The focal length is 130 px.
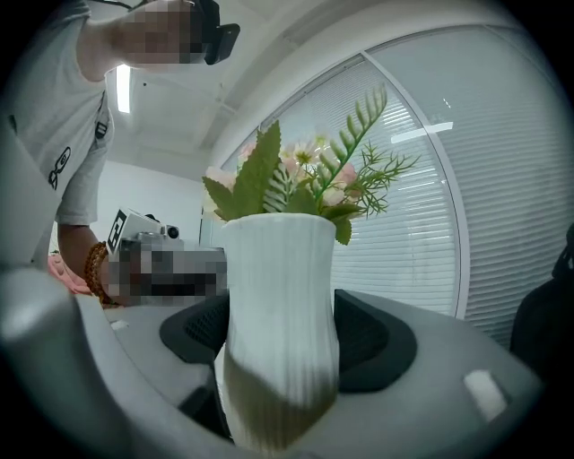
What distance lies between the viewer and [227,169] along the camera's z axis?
1.813m

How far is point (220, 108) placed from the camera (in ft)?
6.166

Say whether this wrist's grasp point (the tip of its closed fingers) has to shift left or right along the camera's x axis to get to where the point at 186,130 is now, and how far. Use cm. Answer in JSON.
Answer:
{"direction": "left", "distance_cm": 227.8}

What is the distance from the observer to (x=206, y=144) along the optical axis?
284.6 cm

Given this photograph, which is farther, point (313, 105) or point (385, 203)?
point (313, 105)

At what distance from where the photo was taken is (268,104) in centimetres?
125.5

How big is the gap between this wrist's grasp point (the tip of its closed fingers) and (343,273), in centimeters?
56.0

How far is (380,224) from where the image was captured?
48.4cm

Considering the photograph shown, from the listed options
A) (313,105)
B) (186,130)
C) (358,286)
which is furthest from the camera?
(186,130)

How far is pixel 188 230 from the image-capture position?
8.330 feet

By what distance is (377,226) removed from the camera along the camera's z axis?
49.4 cm

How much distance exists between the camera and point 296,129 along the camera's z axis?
2.966 feet

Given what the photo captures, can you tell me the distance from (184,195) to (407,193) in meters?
3.496

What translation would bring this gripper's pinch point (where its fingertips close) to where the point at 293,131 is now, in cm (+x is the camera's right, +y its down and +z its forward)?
(6.2, -80.0, 81.6)

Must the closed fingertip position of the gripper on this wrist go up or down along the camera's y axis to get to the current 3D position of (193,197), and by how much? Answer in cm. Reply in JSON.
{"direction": "up", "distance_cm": 72.6}

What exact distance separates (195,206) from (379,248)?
10.877 ft

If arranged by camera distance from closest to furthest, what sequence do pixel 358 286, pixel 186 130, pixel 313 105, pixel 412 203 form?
pixel 412 203, pixel 358 286, pixel 313 105, pixel 186 130

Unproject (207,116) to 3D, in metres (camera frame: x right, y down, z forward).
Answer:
(-1.569, -2.219, 2.014)

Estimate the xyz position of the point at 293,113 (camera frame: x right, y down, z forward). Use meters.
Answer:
(0.061, -0.972, 0.953)

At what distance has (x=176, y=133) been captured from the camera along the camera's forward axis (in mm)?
2259

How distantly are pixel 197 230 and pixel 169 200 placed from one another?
90.0 cm

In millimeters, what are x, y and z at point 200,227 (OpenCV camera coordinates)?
(-1895, -6, 2695)

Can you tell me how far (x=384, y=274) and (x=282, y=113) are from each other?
149.6cm

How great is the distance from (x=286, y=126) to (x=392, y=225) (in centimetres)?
108.9

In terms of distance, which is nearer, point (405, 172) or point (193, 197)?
point (405, 172)

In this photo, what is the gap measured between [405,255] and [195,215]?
3.361m

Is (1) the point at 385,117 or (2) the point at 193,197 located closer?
(1) the point at 385,117
